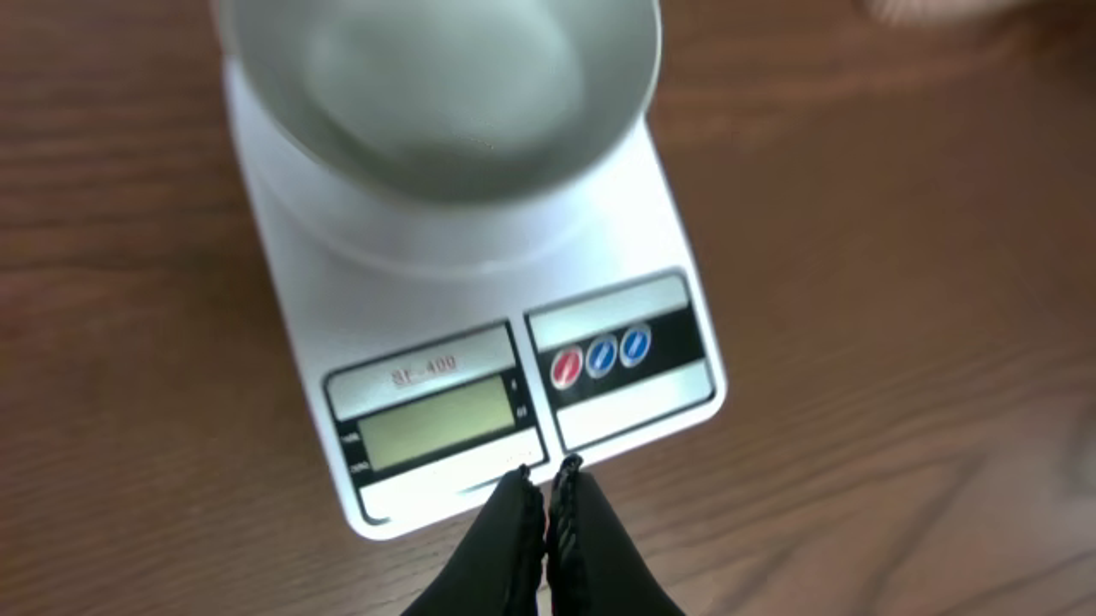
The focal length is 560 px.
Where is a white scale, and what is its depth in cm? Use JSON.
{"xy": [500, 325], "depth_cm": 20.3}
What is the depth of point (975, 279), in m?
0.284
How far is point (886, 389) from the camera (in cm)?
26.2
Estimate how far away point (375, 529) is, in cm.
19.0
